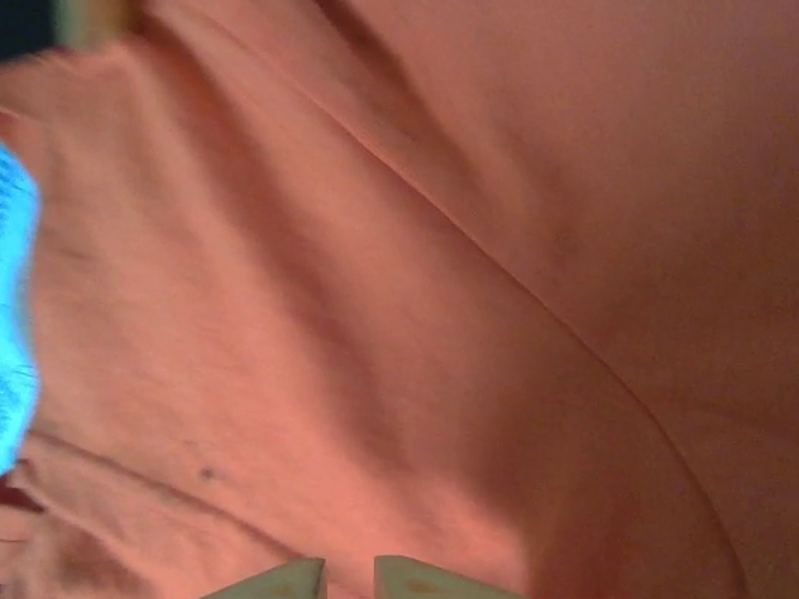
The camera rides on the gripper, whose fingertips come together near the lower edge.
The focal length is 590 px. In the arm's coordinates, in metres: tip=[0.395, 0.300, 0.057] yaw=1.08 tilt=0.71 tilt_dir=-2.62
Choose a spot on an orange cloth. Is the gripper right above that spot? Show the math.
Orange cloth: at (445, 284)
Going straight down, the gripper lands at: (437, 526)
Error right in the picture ≈ 0.004 m
Error up in the picture ≈ 0.048 m
Picture right, in the arm's axes = (cos(yaw), sin(yaw)) = (cos(1.08), sin(1.08)) = (0.471, 0.882)
Picture up, in the arm's axes = (-sin(yaw), cos(yaw)) = (-0.882, 0.471)
Move = error right * picture right + error up * picture up = 0.004 * (0.471, 0.882) + 0.048 * (-0.882, 0.471) = (-0.040, 0.026) m
Goal = tip + move = (0.395, 0.300) + (-0.040, 0.026) = (0.355, 0.326) m
Distance to move = sqrt((-0.040)^2 + 0.026^2) = 0.048 m
Lined up (within 0.02 m)? 0.048 >= 0.02, so no
